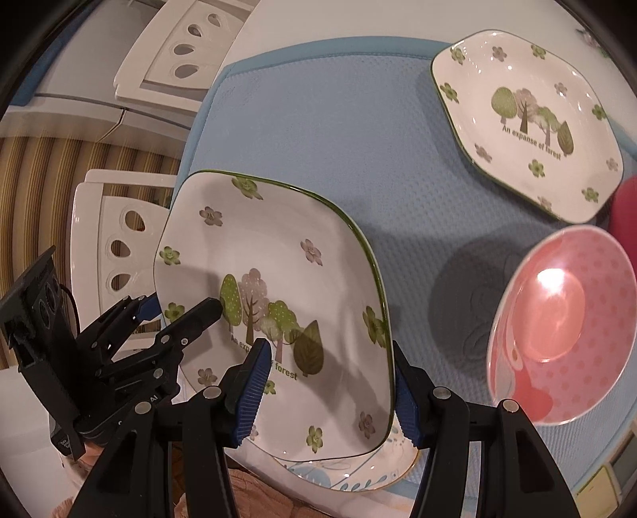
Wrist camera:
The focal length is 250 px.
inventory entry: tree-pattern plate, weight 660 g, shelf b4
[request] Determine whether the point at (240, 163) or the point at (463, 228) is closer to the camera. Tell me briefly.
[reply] I'd say the point at (463, 228).
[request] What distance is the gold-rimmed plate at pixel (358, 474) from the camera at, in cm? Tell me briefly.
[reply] It's 19.3 cm away.
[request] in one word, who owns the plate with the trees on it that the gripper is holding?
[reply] unknown
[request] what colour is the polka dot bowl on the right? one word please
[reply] pink
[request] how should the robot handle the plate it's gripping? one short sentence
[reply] hold it firmly but gently by the edges and set it down slowly so it doesn't chip.
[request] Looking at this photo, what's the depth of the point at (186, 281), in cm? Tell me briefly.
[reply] 17.2 cm, roughly.
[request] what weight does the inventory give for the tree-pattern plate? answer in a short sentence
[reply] the inventory lists it at 660 g.
